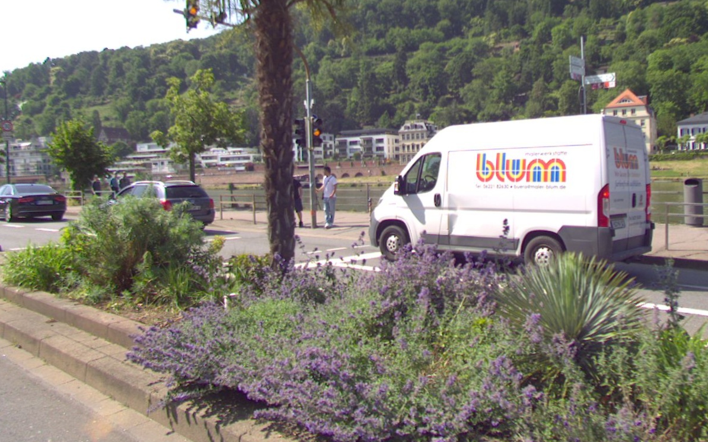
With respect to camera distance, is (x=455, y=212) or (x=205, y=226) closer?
(x=205, y=226)

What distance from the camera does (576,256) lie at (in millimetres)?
8331

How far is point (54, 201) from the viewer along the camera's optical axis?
2410 centimetres

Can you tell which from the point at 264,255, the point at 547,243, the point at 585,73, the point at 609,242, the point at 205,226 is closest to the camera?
the point at 205,226

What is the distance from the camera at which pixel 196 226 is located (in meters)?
6.35

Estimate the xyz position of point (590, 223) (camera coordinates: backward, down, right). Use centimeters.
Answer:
(-816, 3, 335)

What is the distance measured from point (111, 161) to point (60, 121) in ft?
10.8

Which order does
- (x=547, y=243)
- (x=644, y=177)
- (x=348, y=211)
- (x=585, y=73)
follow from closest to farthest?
(x=547, y=243)
(x=644, y=177)
(x=585, y=73)
(x=348, y=211)

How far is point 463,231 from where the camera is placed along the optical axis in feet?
31.7

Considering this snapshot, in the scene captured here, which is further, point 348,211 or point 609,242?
point 348,211

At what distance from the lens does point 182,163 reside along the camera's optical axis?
25334 mm

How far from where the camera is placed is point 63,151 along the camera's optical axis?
111 ft

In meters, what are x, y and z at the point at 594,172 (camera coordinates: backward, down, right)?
(-8.10, -0.66, 3.40)

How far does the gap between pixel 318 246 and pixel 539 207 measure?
6261mm

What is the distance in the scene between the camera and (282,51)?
15.9ft

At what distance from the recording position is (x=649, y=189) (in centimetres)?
920

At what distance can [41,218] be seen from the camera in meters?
24.6

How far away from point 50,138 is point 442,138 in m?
30.1

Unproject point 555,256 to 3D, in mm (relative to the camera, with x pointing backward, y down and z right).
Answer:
(-8599, 522, 2976)

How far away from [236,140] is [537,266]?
19.5 m

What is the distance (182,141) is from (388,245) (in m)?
16.7

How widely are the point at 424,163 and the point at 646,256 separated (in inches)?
154

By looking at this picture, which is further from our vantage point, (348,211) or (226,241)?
(348,211)
